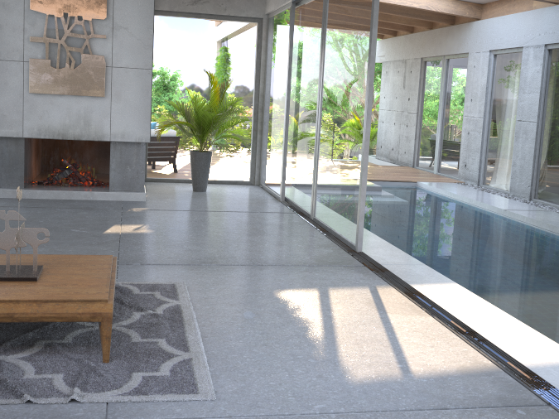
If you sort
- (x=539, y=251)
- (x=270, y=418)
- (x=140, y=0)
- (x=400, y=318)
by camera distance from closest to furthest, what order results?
(x=270, y=418) → (x=400, y=318) → (x=539, y=251) → (x=140, y=0)

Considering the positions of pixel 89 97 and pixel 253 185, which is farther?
pixel 253 185

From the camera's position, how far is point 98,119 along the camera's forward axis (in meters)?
9.35

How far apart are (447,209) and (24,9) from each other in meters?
6.39

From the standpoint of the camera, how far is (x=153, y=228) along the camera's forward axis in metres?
7.80

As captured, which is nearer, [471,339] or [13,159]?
[471,339]

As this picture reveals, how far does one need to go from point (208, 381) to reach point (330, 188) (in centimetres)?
464

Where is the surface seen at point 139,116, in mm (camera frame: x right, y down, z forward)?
(-1801, -1200, 9443)

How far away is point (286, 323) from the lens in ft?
15.7

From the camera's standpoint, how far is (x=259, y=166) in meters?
12.0

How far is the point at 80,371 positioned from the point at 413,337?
6.71ft

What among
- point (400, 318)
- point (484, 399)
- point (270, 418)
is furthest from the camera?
point (400, 318)

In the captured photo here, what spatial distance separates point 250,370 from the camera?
12.9 feet

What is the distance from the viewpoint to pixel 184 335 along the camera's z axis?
4.38m

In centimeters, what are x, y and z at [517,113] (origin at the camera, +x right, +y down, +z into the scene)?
(397, -161, 1221)

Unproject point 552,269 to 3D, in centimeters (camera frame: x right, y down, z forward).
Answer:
(265, 58, 711)

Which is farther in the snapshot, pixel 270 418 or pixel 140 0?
pixel 140 0

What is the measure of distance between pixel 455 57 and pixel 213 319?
445 inches

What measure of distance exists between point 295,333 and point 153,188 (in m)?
6.76

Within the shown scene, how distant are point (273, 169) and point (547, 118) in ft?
14.4

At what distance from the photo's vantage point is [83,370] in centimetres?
375

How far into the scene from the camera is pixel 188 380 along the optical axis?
372 centimetres

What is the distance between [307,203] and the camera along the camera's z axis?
9.13 meters
